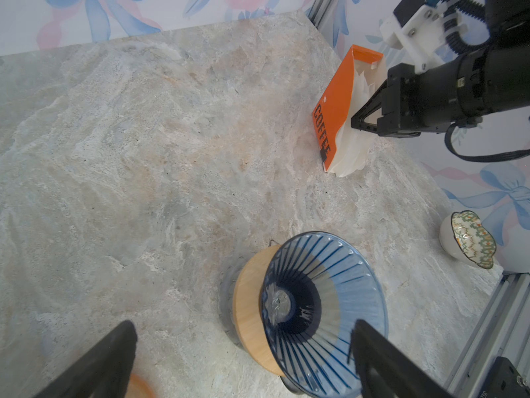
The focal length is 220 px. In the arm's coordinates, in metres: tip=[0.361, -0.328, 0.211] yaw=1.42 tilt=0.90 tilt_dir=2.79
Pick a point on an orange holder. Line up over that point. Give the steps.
Orange holder: at (332, 110)
Going straight down, the gripper lands at: (200, 316)
Offset right in the image ≈ 0.196 m
Offset up in the image ≈ 0.297 m
Image right, in the arm's axes = (cos(yaw), sin(yaw)) = (cos(1.42), sin(1.42)) = (0.150, 0.989)
Image up, in the arm's axes = (-sin(yaw), cos(yaw)) = (-0.989, 0.150)
Move = offset right · image right + offset up · image up = 0.196 · (0.150, 0.989) + 0.297 · (-0.989, 0.150) = (-0.264, 0.238) m
Target = tip + move = (0.361, -0.328) + (-0.264, 0.238) = (0.097, -0.090) m
Distance to move = √((-0.264)² + 0.238²) = 0.355 m
Lined up already (within 0.02 m)? 0.355 ≥ 0.02, so no
